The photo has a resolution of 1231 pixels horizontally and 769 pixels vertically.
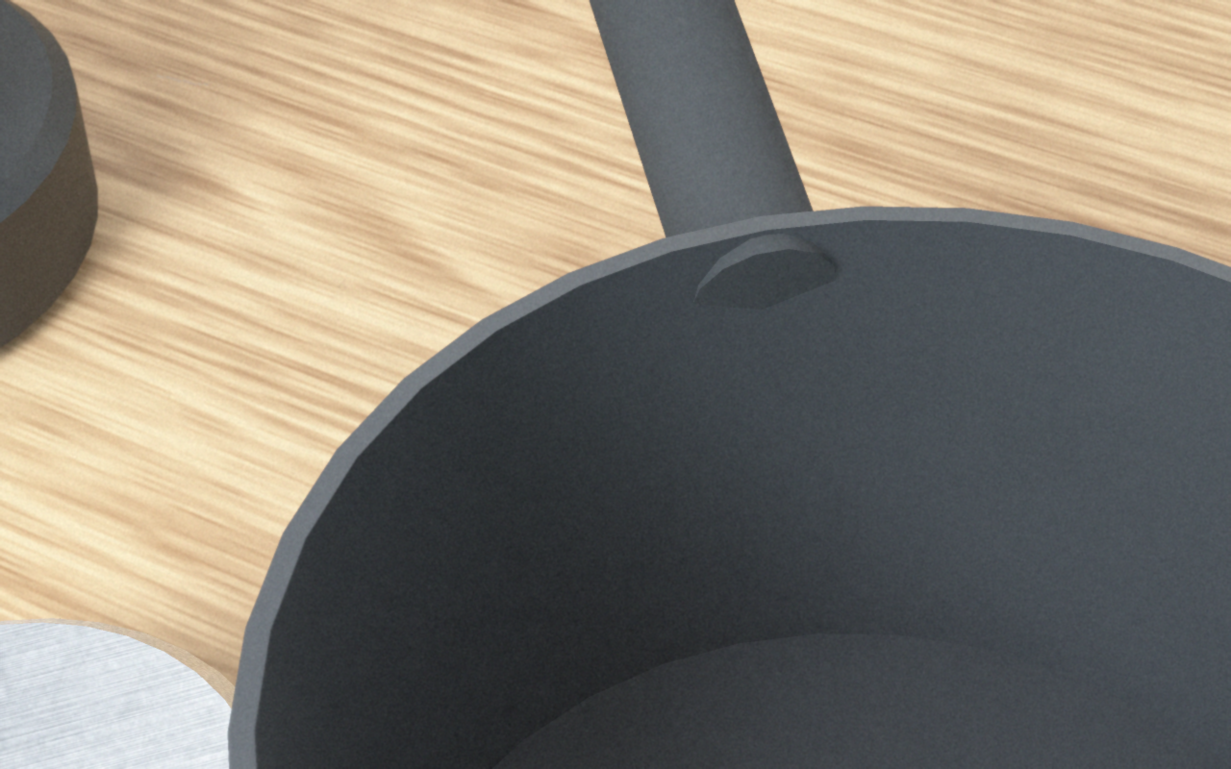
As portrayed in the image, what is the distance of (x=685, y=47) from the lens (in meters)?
0.32

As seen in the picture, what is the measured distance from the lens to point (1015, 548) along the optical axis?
34.7 cm

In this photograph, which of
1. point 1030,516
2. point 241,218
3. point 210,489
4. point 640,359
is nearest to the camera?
point 640,359

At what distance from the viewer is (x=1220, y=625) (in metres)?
0.33

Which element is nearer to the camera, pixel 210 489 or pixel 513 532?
pixel 513 532

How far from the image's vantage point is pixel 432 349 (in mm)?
420

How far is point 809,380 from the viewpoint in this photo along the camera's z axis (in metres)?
0.32

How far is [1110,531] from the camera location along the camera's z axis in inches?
13.23

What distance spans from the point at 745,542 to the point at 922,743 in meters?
0.04

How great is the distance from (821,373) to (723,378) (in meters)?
0.01

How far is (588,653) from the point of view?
34.9 cm

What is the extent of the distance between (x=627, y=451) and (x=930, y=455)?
50 millimetres

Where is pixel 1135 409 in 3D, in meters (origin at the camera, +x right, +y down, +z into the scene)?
(0.077, 0.004, 0.318)

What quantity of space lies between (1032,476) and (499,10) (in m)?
0.21

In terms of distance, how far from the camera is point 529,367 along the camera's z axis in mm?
297

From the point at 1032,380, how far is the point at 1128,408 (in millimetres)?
15

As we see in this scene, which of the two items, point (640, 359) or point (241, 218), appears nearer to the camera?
point (640, 359)

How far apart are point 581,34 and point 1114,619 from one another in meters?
0.21

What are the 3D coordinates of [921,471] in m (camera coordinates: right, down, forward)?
(0.048, 0.014, 0.339)

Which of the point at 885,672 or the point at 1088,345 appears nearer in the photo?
the point at 1088,345

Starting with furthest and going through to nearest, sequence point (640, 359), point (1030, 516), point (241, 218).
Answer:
point (241, 218) > point (1030, 516) > point (640, 359)

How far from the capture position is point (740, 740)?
1.153ft

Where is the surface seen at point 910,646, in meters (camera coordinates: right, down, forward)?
(0.050, 0.044, 0.365)
